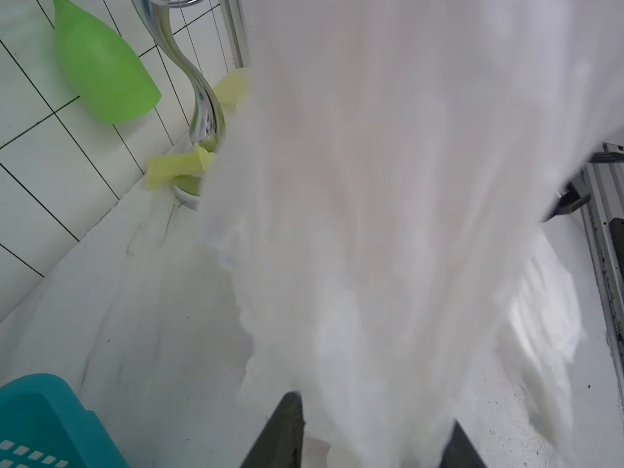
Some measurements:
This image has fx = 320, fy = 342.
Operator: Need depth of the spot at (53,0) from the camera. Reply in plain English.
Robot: The distance from the camera to the spot at (53,0) is 368 millimeters.
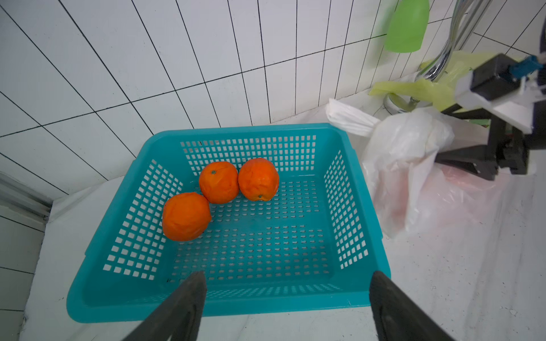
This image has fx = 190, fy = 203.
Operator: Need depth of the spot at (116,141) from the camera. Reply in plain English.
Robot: The distance from the camera to the spot at (116,141) is 381 millimeters.
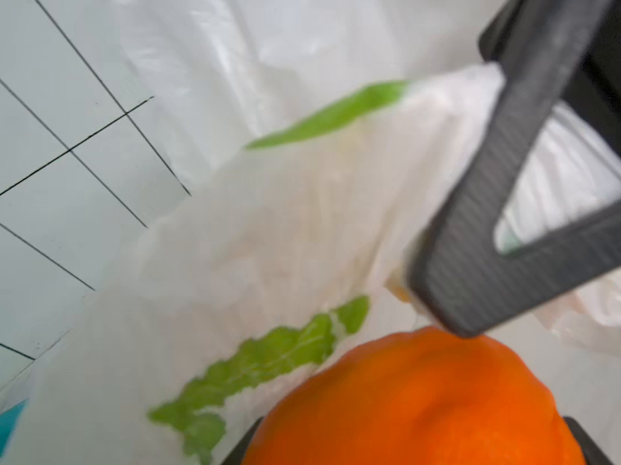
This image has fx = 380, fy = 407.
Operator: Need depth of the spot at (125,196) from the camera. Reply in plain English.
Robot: The distance from the camera to the spot at (125,196) is 473 millimeters.
